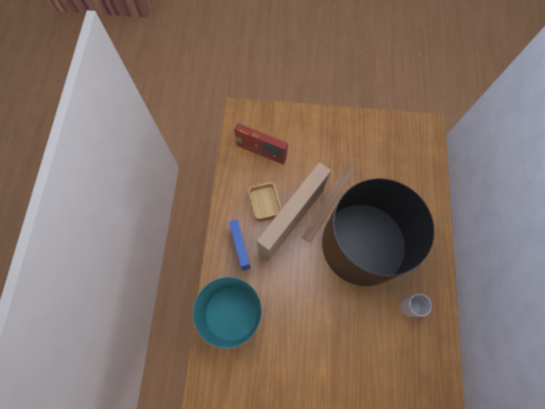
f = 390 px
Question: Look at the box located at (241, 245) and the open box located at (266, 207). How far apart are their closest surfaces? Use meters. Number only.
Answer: 0.048

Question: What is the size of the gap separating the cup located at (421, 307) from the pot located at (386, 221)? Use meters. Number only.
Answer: 0.058

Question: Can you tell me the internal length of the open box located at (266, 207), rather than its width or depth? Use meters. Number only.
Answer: 0.089

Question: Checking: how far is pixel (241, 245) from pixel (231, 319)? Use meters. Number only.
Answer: 0.189

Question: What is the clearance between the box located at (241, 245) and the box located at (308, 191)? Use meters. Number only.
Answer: 0.028

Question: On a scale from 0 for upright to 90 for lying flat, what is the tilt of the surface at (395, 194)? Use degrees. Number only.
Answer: 0

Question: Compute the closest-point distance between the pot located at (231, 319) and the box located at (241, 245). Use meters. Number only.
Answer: 0.036

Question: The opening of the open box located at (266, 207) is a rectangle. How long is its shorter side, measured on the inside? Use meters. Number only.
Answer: 0.069

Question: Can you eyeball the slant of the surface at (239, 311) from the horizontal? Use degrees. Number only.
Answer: 0

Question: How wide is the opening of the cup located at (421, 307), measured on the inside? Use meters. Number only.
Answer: 0.049

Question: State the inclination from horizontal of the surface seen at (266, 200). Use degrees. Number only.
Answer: 0

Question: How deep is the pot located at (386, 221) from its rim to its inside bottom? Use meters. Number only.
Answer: 0.193

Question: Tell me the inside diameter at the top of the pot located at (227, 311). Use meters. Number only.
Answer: 0.155

